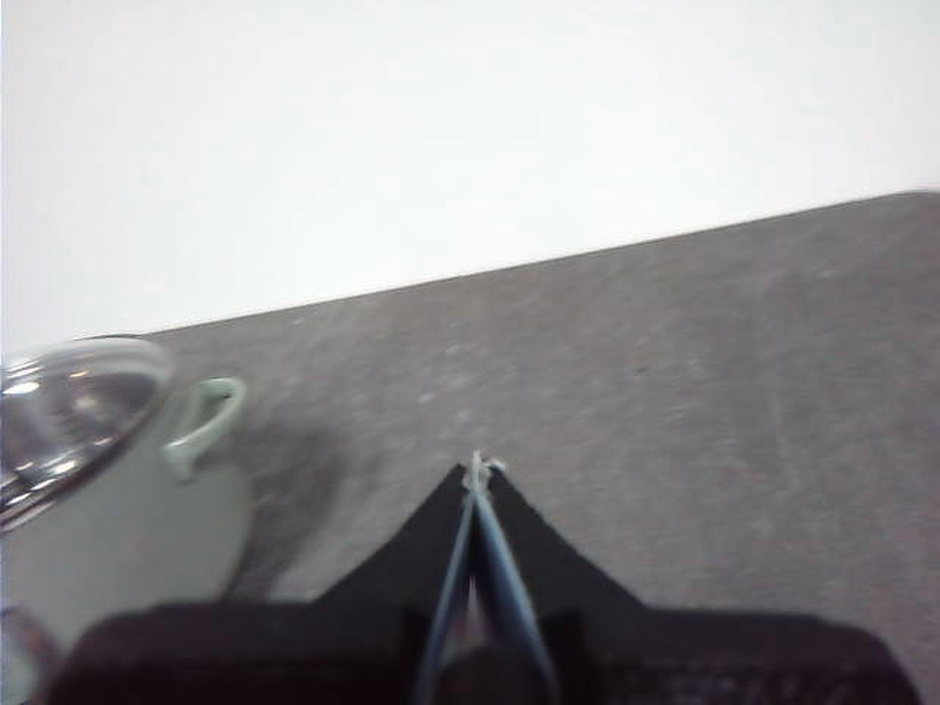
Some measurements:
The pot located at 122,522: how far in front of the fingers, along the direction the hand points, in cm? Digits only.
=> 16.3
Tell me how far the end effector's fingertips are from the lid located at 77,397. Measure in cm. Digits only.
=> 43.0
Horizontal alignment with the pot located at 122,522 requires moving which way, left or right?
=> left
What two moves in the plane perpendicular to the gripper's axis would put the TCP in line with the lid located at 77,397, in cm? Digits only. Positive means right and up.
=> (-27.9, -12.5)
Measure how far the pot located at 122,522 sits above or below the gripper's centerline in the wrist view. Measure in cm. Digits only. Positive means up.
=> -12.8
